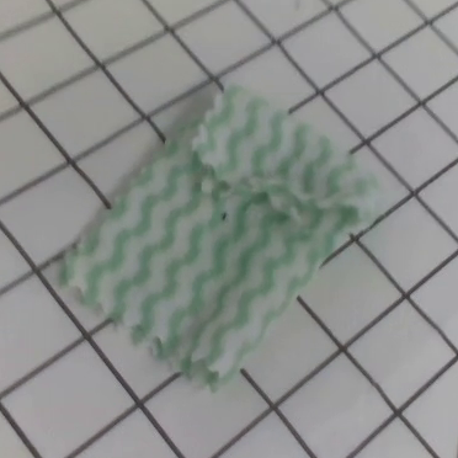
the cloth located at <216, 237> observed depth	37.3 cm.
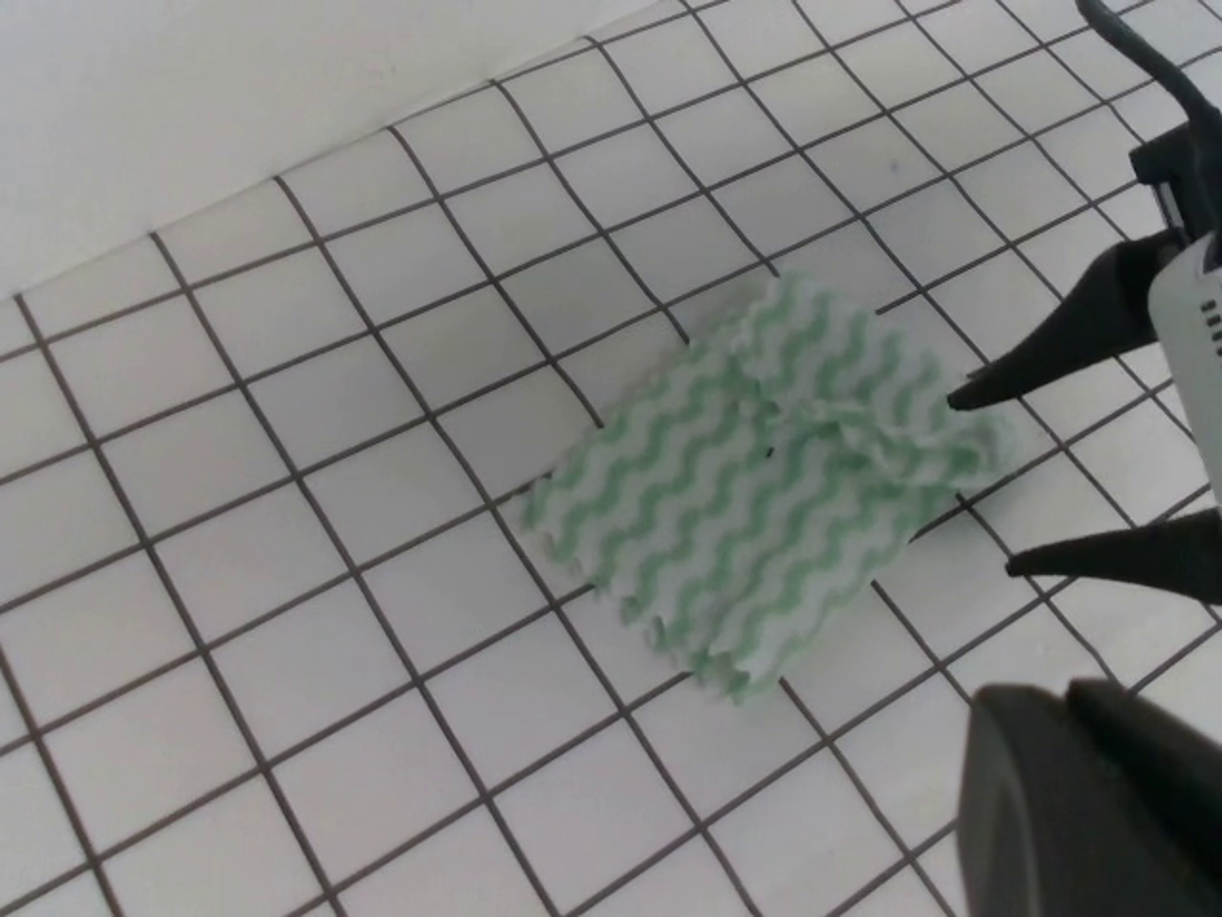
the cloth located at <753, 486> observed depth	38.7 cm.
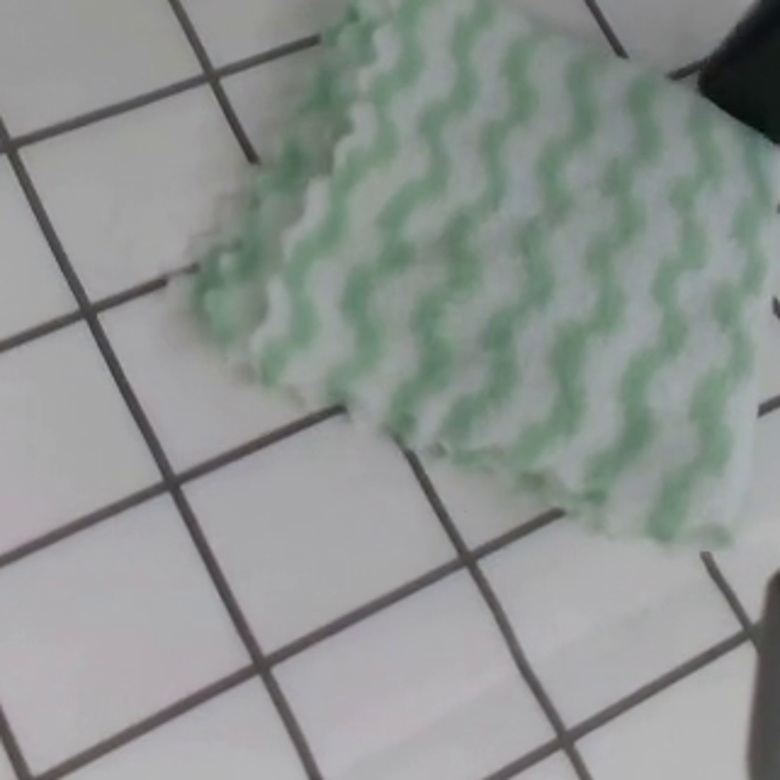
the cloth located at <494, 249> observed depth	32.3 cm.
